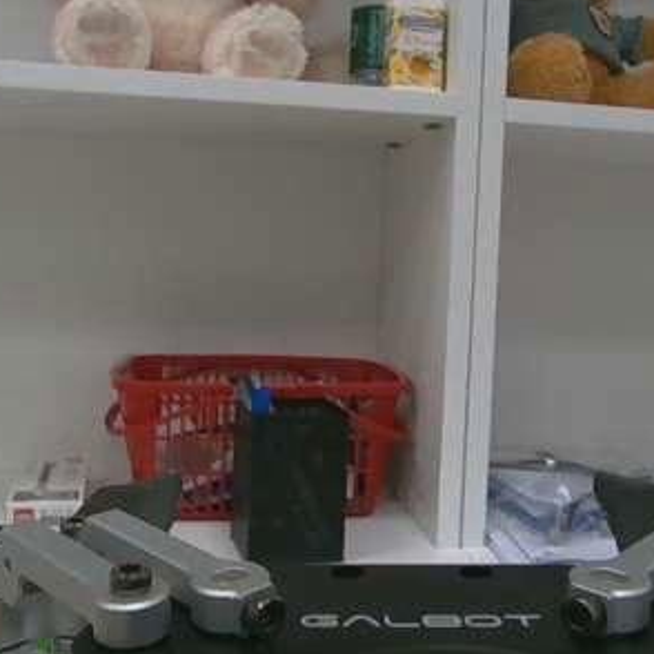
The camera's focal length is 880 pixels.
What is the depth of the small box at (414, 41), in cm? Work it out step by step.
Real size ≈ 4.5 cm
Edge pixels: (388, 40), (446, 43)
Size in pixels = √((446 - 388)² + (43 - 40)²) = 58 px
Distance from the camera = focal length · real size / size in pixels = 880 · 4.5 / 58 = 68.3 cm
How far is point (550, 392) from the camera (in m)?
0.936
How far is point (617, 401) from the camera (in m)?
0.949
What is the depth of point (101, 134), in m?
0.833
